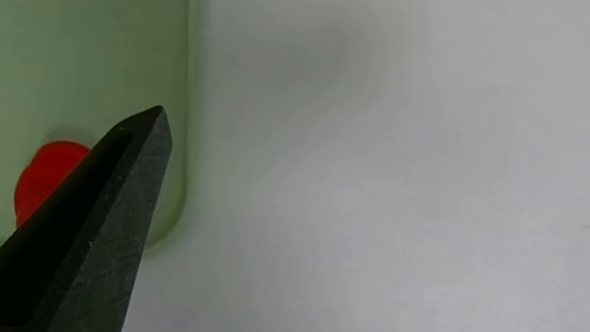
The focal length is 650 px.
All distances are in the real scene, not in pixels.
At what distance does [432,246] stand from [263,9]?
0.462ft

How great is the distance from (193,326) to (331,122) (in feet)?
0.391

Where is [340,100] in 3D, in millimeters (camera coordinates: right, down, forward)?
(23, -32, 313)

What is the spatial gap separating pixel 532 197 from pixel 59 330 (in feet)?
0.881

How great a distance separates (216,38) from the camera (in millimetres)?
317

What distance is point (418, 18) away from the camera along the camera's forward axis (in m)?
0.309

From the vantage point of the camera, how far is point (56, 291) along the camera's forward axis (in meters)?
0.081

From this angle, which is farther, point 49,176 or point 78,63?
point 78,63

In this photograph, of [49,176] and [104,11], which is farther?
[104,11]

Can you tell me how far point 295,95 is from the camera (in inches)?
12.37

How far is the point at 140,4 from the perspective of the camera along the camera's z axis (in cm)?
31.7

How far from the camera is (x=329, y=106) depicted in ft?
1.027

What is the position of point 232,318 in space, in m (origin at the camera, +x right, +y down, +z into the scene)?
(-0.029, 0.074, 0.318)

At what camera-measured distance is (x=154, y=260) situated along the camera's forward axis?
321 mm

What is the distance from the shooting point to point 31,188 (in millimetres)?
300

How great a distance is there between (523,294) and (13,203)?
25.0 cm

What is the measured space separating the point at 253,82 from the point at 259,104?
0.43 inches

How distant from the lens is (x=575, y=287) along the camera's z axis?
0.997 feet

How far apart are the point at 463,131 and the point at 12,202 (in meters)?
0.219

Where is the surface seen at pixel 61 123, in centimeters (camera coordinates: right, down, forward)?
(-11.0, -2.1, 32.1)
